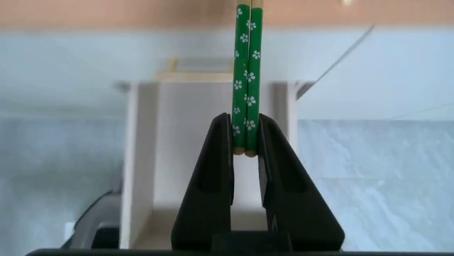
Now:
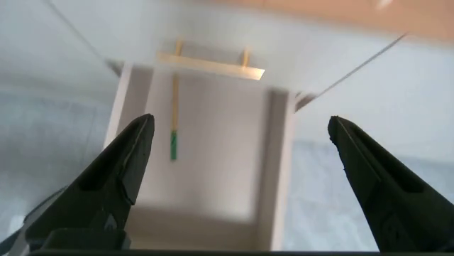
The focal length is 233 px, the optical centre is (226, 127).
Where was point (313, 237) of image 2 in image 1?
[340, 212]
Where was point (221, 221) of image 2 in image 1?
[243, 210]
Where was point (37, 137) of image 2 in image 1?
[70, 154]
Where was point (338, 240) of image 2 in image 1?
[366, 212]
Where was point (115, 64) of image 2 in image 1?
[123, 83]
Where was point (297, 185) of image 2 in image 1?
[317, 165]
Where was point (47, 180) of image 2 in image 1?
[86, 190]
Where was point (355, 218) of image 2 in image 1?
[381, 189]
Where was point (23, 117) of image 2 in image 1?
[55, 138]
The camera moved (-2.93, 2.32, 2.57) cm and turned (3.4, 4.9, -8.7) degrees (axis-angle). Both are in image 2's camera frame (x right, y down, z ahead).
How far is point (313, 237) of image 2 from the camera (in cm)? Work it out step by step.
Match in image 1: (340, 212)
Lens distortion: small
With the camera's turn undone = (340, 212) rotated by (-3.4, -4.9, 8.7) degrees = (304, 239)
Disparity in x = 304 − 313 = -9 px, too small to triangulate
Depth by eye ≈ 91.9 cm
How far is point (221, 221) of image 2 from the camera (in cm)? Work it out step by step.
Match in image 1: (243, 210)
Lens distortion: small
With the camera's turn undone = (243, 210) rotated by (-3.4, -4.9, 8.7) degrees = (209, 226)
Disparity in x = 209 − 221 = -12 px
Pixels from centre = 209 − 226 = -17 px
Depth = (focal length × move right − pixels from centre × move ahead) / disparity = (233 × (-2.93) − (-17) × 2.57) / (-12) = (-682.69 − (-43.69)) / (-12) = -639 / (-12) = 53.2 cm
